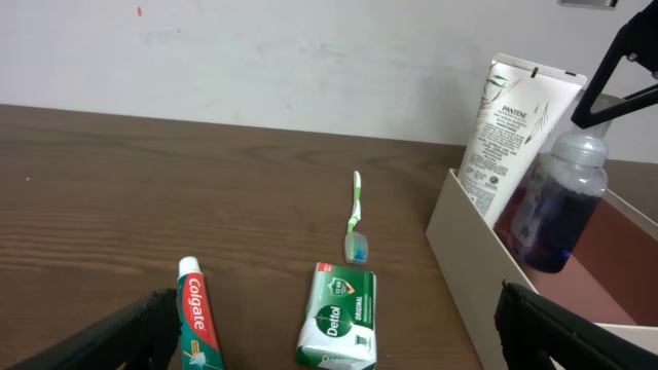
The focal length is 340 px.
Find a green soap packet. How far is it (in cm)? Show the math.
Position in the image: (336, 345)
Endpoints: (305, 312), (375, 325)
Span in the image = √((375 - 305)² + (325 - 312)²) = 71 px
Actual span ≈ 5.4 cm
Distance from the camera = focal length · actual span / span in the image = 340 · 5.4 / 71 = 25.9 cm
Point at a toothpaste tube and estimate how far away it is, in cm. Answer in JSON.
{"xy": [199, 342], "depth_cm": 23.5}
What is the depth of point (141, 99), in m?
0.563
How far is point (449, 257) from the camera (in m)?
0.345
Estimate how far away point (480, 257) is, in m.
0.295
